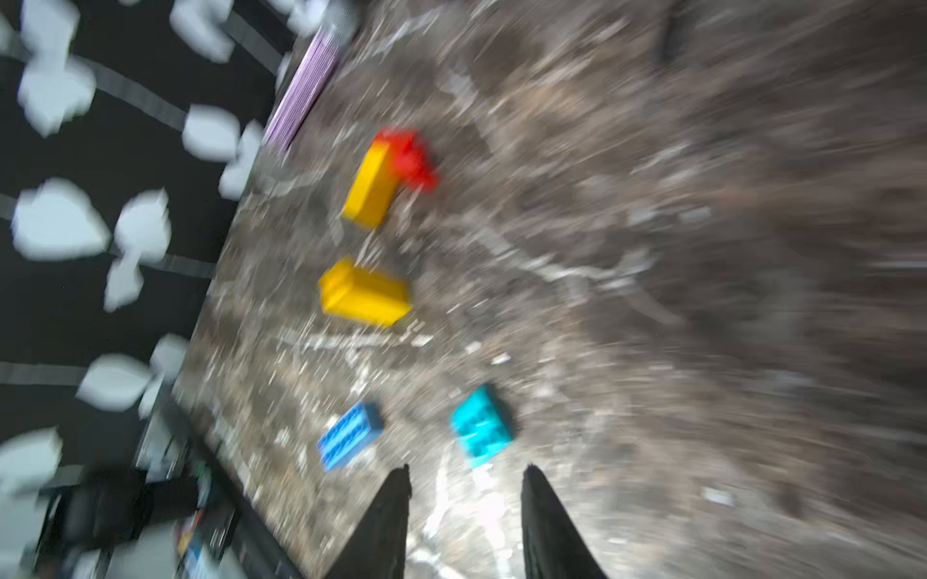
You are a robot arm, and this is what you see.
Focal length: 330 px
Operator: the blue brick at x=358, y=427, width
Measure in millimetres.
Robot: 35 mm
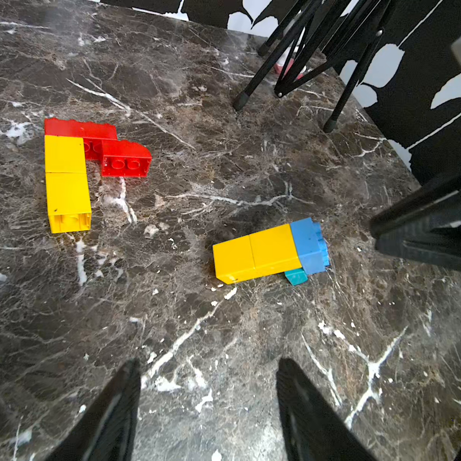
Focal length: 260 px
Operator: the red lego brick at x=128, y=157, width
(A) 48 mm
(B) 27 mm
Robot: (A) 48 mm
